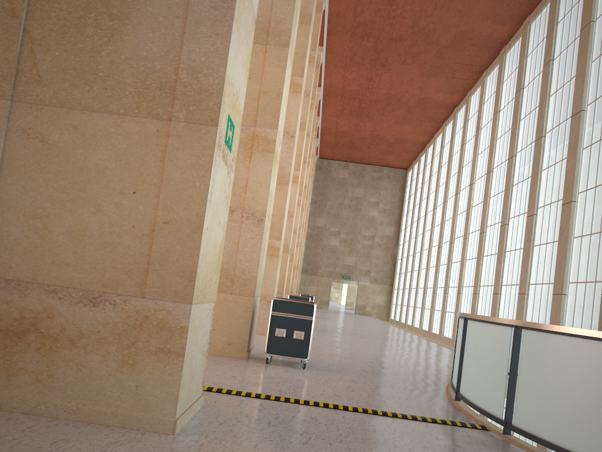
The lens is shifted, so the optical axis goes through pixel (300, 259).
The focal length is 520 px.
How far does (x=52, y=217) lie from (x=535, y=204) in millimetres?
21427

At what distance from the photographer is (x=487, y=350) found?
29.2 feet

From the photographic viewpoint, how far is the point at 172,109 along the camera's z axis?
6.07 metres

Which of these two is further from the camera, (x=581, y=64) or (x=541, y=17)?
(x=541, y=17)

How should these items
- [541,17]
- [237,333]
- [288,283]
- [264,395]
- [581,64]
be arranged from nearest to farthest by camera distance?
[264,395] < [237,333] < [581,64] < [541,17] < [288,283]

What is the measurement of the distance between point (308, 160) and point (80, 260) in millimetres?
34417

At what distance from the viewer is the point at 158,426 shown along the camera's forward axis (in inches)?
228

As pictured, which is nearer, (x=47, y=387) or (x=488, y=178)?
(x=47, y=387)

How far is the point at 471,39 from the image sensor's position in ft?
98.0

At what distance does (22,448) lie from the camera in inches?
188

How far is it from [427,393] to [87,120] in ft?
27.4

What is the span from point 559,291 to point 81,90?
18.5m

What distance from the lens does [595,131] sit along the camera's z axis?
1873 centimetres

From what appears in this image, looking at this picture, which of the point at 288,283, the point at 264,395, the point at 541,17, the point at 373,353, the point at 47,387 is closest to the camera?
the point at 47,387

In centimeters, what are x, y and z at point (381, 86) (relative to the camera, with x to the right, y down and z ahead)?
(587, -1267, 3808)

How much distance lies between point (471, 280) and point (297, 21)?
21.1 m

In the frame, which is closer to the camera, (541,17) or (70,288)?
(70,288)

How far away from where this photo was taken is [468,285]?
31502 millimetres

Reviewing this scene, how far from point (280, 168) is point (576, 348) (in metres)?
14.1

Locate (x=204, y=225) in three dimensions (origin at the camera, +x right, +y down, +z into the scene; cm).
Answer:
(-111, -39, 597)

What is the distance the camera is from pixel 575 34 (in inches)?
841

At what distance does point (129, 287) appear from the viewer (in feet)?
19.5

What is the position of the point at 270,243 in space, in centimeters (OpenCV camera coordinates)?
(-112, -62, 1918)
